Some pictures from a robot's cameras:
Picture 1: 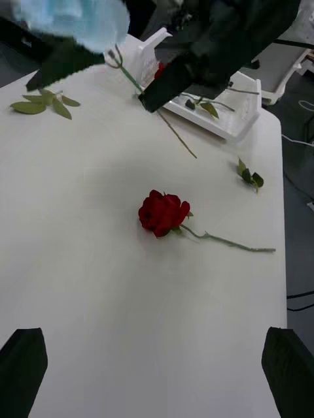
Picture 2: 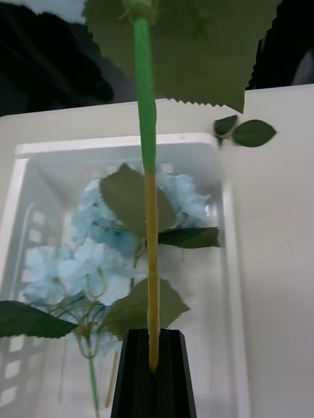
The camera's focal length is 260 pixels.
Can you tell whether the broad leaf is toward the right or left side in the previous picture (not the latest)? left
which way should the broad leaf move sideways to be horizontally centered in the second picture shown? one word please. left
